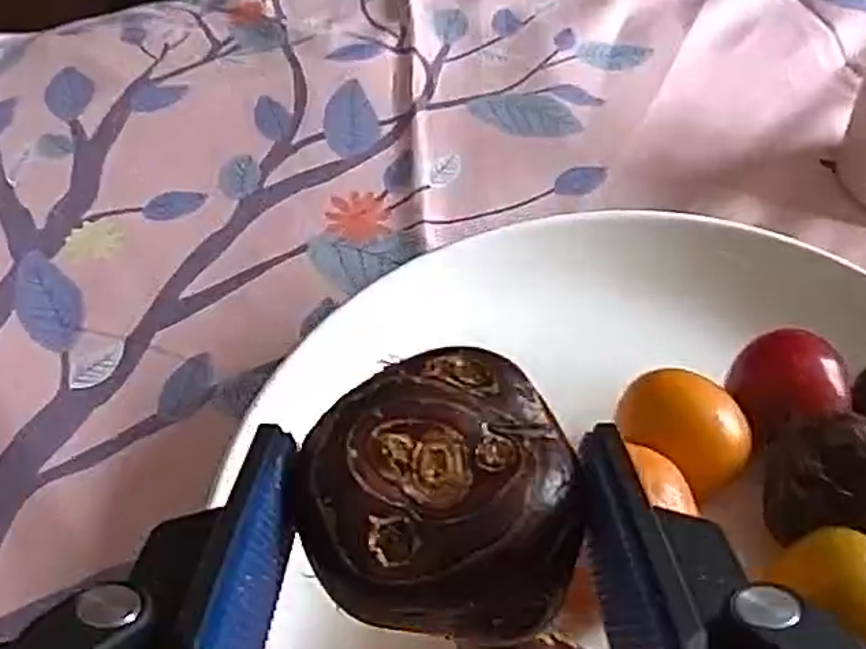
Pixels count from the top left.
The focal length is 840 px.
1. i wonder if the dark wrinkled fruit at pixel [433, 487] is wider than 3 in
no
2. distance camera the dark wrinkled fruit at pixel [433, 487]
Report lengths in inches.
4.1 in.
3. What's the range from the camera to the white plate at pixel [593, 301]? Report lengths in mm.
The white plate at pixel [593, 301] sits about 279 mm away.
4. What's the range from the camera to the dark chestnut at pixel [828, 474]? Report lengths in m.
Estimated at 0.205 m.
